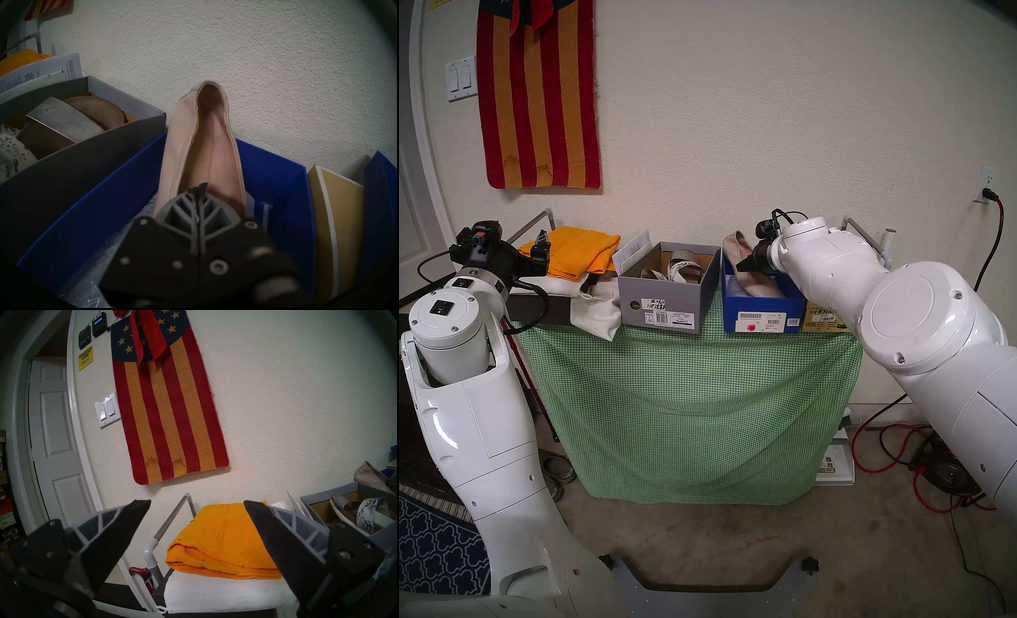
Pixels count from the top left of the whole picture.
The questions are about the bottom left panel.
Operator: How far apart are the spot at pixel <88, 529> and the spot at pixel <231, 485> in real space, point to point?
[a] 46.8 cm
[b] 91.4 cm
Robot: [a]
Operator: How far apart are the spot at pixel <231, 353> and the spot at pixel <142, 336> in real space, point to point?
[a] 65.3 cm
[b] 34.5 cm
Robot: [b]
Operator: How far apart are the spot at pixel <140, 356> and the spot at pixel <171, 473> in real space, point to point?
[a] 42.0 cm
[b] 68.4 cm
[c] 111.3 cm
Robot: [a]
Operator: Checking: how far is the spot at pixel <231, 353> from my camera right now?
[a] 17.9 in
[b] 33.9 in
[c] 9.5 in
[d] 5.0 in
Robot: [a]
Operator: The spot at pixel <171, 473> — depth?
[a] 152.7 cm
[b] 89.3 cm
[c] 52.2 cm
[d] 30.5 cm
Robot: [c]
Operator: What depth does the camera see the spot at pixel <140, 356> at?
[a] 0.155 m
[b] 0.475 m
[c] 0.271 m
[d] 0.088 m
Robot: [b]
